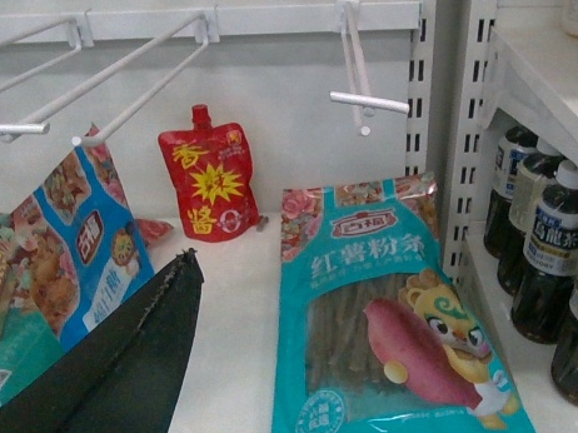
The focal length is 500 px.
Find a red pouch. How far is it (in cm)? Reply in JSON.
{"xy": [210, 164], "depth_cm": 58.3}
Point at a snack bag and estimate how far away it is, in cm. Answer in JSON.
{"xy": [388, 364], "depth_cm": 41.1}
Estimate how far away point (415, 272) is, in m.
0.50
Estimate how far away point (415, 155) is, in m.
0.67
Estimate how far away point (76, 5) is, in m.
0.52
